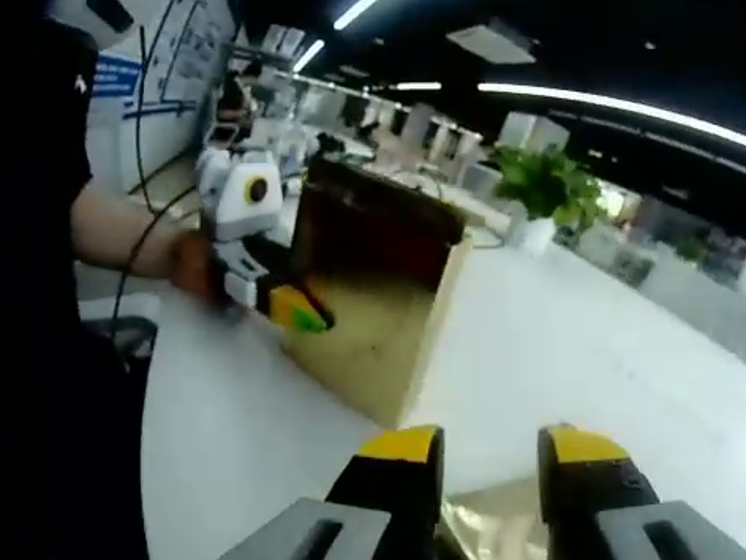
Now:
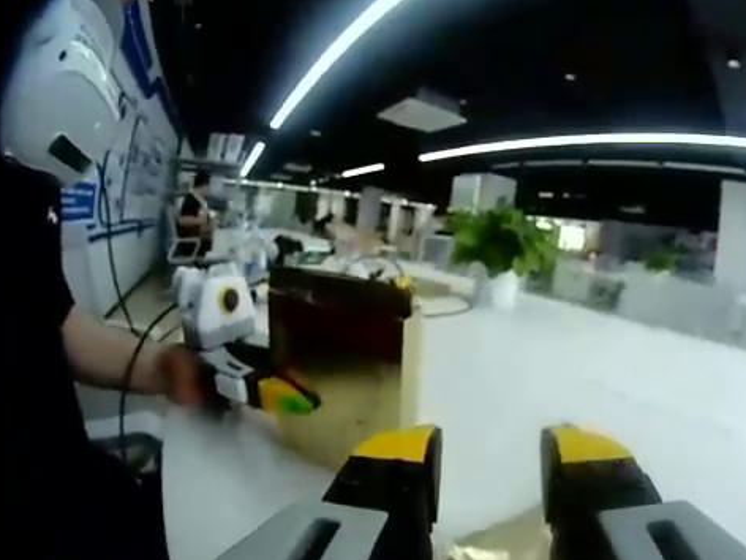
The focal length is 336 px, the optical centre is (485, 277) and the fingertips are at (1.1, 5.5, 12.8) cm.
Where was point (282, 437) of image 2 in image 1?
[288, 346]
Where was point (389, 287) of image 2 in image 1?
[443, 205]
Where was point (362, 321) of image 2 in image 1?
[404, 236]
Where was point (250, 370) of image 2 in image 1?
[264, 273]
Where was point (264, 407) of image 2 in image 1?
[273, 317]
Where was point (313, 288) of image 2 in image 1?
[355, 190]
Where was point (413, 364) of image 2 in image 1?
[447, 295]
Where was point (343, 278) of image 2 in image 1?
[391, 185]
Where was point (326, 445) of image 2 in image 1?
[334, 358]
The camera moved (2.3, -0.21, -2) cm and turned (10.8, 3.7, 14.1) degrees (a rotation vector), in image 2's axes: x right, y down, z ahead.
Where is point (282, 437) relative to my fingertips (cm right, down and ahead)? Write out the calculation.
Same point in image 1: (288, 346)
Lens distortion: too large to triangulate
Depth by eye ~ 24.2 cm
Right of the camera ~ -18.8 cm
Down from the camera ~ 14.7 cm
From the fingertips = (right, down, depth) - fingertips = (-18.8, 14.7, 24.2) - (1.1, 5.5, 12.8) = (-19.9, 9.2, 11.4) cm
Between the fingers? no
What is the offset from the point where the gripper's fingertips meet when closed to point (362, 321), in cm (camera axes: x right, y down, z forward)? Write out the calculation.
Same point in image 1: (404, 236)
Lens distortion: too large to triangulate
Depth by eye ~ 21.1 cm
Right of the camera ~ -8.1 cm
Down from the camera ~ 2.9 cm
From the fingertips = (right, down, depth) - fingertips = (-8.1, 2.9, 21.1) - (1.1, 5.5, 12.8) = (-9.2, -2.6, 8.3) cm
Between the fingers? no
